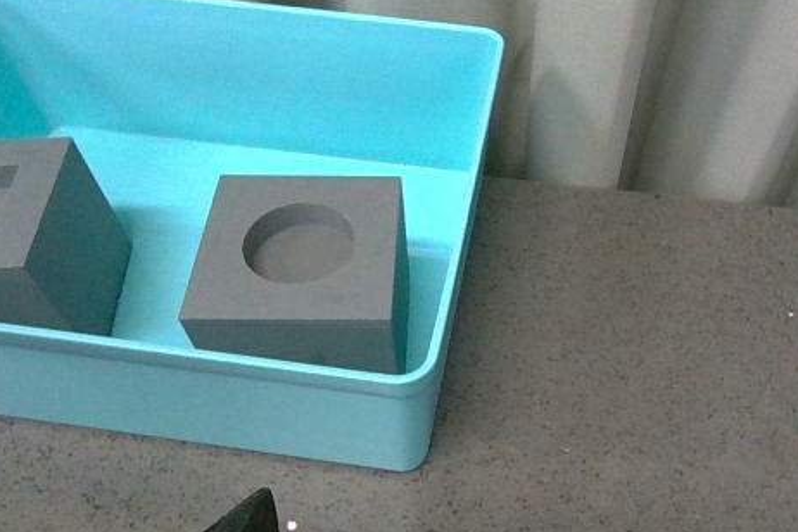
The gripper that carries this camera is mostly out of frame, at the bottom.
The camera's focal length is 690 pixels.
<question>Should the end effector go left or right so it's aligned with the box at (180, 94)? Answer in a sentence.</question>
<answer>I'd say left.</answer>
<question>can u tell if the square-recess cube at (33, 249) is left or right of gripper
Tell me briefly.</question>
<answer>Hmm, left.</answer>
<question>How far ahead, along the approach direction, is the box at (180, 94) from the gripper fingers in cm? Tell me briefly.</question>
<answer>38.3 centimetres or so.</answer>
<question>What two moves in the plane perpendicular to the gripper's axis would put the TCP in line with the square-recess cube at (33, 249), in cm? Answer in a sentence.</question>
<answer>It's 21.4 centimetres left and 4.3 centimetres down in the gripper's frame.</answer>
